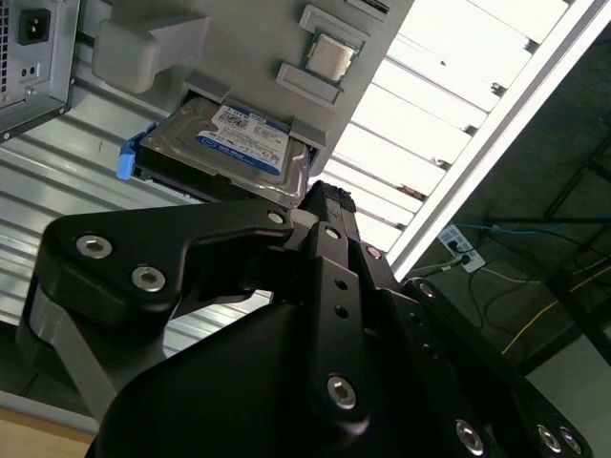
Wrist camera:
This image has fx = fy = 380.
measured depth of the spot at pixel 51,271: 6.8 cm
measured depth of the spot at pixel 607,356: 110.1 cm
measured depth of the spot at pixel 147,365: 6.7 cm
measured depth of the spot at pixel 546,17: 30.3 cm
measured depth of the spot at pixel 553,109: 113.4 cm
